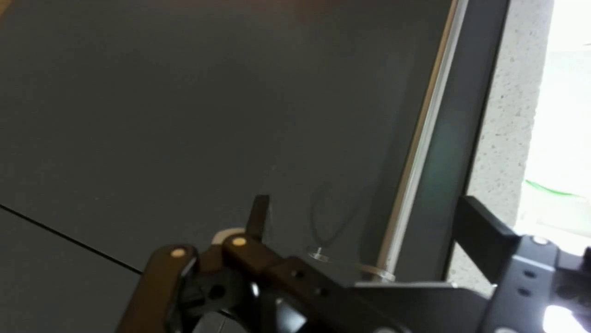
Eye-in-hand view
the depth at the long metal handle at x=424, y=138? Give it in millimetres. 264 millimetres.
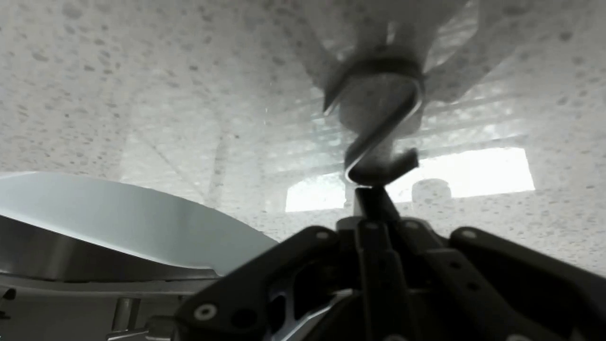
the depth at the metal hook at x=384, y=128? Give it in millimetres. 117 millimetres.
